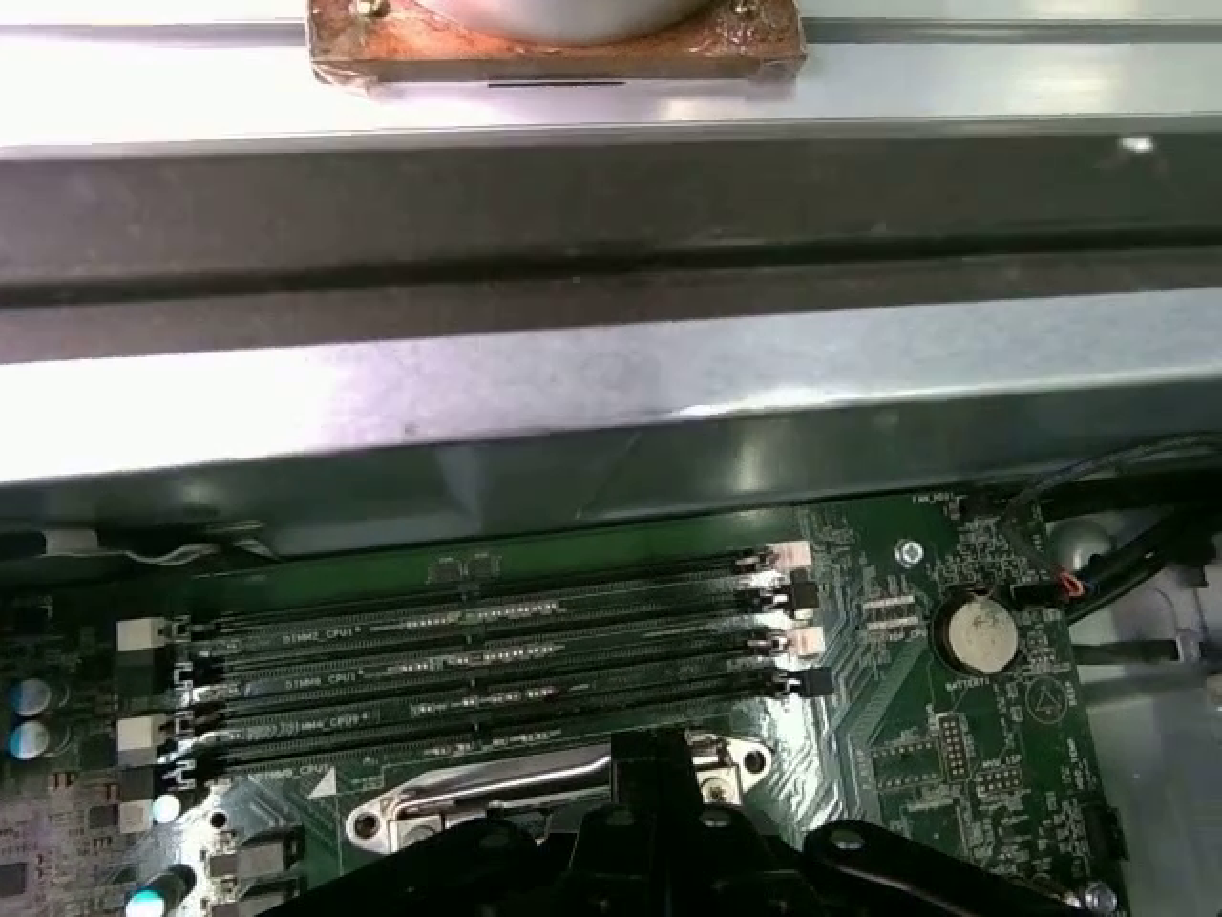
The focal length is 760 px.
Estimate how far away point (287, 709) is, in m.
0.17
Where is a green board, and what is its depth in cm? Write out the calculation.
Pixel: (974, 765)
Edge pixels: (56, 720), (1079, 688)
Size in the image = √((1079 - 56)² + (720 - 688)²) = 1024 px
True size ≈ 25.6 cm
Distance from the camera = focal length × true size / size in the image = 760 × 25.6 / 1024 = 19.0 cm
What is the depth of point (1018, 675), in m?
0.20
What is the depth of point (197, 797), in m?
0.17
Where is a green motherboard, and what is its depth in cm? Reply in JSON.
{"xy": [214, 721], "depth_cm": 17.0}
